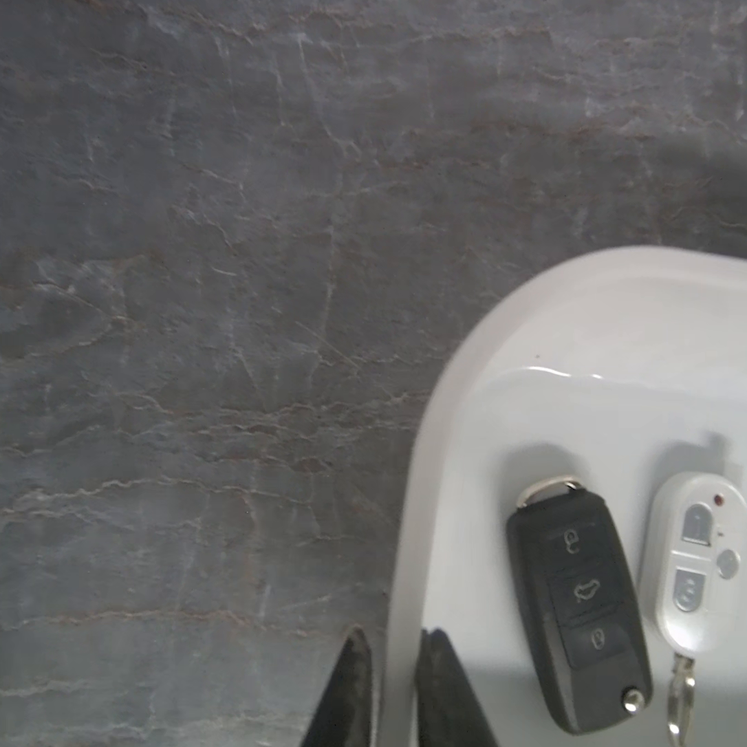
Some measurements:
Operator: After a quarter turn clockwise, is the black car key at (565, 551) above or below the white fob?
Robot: above
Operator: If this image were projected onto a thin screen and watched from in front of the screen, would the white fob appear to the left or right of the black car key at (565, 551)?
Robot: right
